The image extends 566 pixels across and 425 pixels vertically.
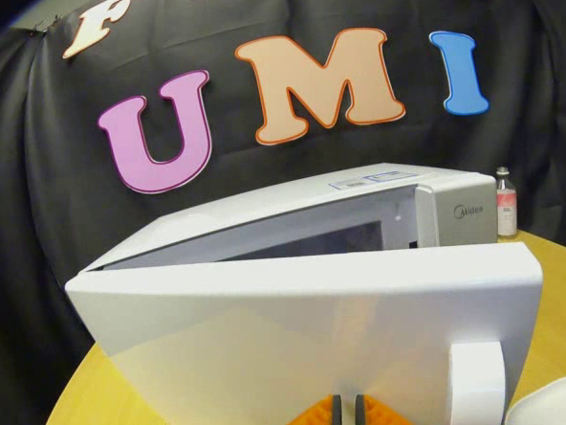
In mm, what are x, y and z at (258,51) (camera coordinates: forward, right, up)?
(657, -82, 452)

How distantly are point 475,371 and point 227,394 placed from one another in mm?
154

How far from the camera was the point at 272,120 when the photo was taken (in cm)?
69.0

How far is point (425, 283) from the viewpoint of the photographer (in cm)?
9.7

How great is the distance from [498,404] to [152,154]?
786mm

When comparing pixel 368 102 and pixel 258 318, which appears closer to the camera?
pixel 258 318

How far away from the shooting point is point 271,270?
0.430ft

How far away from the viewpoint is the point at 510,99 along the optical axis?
64.5cm

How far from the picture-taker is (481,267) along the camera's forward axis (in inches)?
3.68

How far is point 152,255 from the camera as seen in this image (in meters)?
0.23

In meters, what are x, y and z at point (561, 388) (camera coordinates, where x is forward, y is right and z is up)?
(0.167, 0.289, -0.199)

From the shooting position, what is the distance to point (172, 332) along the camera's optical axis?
15.6 centimetres

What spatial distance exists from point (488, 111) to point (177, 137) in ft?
2.66

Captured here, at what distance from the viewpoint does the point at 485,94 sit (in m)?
0.66

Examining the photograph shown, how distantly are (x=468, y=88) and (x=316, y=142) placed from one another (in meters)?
0.45

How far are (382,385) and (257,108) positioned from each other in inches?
27.22

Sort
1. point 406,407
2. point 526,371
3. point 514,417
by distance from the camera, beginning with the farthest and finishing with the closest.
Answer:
point 526,371, point 514,417, point 406,407

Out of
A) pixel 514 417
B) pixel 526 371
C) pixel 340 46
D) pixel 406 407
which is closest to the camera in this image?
pixel 406 407

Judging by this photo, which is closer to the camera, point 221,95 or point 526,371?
point 526,371

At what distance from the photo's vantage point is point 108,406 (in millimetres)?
341

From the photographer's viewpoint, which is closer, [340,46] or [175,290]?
[175,290]

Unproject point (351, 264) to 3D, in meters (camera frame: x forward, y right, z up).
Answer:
(0.118, 0.027, -0.023)

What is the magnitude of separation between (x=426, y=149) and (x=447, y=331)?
2.329ft
